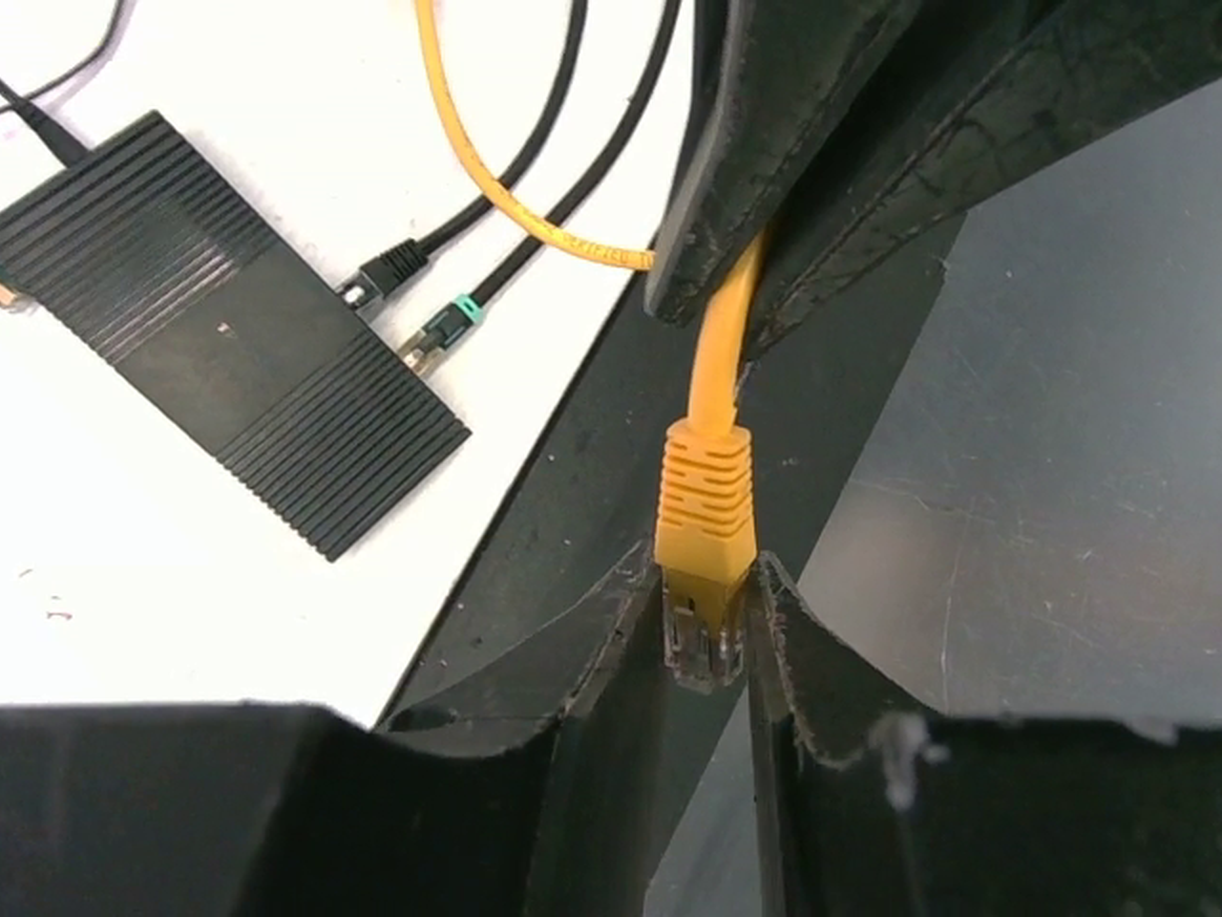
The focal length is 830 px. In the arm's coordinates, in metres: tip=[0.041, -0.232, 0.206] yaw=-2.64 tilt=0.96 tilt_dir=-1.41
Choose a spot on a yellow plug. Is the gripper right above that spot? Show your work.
Yellow plug: at (707, 507)
Spot straight below the gripper: (512, 506)
Offset right in the image ≈ -0.013 m, ignoring height (the point only appears right of the landing spot because of the viewpoint)
Offset up in the image ≈ 0.013 m
Image right, in the arm's axes = (cos(yaw), sin(yaw)) = (cos(-2.64), sin(-2.64)) = (-0.877, -0.481)
Image up, in the arm's axes = (-sin(yaw), cos(yaw)) = (0.481, -0.877)
Move = offset right * image right + offset up * image up = -0.013 * (-0.877, -0.481) + 0.013 * (0.481, -0.877) = (0.018, -0.005) m
Target = tip + move = (0.041, -0.232) + (0.018, -0.005) = (0.059, -0.237) m
Distance to move = sqrt(0.018^2 + (-0.005)^2) = 0.019 m
Lined up (within 0.02 m)? 0.019 < 0.02, so yes
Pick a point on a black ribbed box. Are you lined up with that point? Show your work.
Black ribbed box: at (134, 243)
Spot straight below the gripper: (512, 506)
Offset right in the image ≈ -0.121 m
Offset up in the image ≈ 0.086 m
Image right, in the arm's axes = (cos(yaw), sin(yaw)) = (cos(-2.64), sin(-2.64)) = (-0.877, -0.481)
Image up, in the arm's axes = (-sin(yaw), cos(yaw)) = (0.481, -0.877)
Move = offset right * image right + offset up * image up = -0.121 * (-0.877, -0.481) + 0.086 * (0.481, -0.877) = (0.147, -0.017) m
Target = tip + move = (0.041, -0.232) + (0.147, -0.017) = (0.188, -0.249) m
Distance to move = sqrt(0.147^2 + (-0.017)^2) = 0.148 m
Lined up (within 0.02 m)? 0.148 >= 0.02, so no
